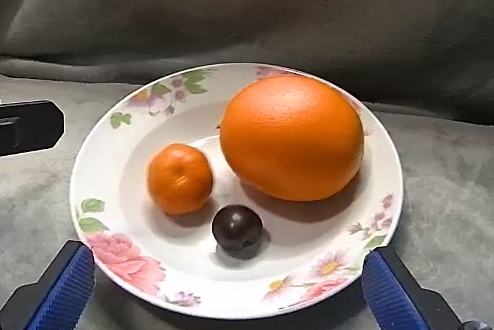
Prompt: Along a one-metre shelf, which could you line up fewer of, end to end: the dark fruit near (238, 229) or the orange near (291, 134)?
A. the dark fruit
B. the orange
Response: B. the orange

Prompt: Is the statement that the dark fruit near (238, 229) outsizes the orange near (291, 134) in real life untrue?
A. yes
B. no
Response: A. yes

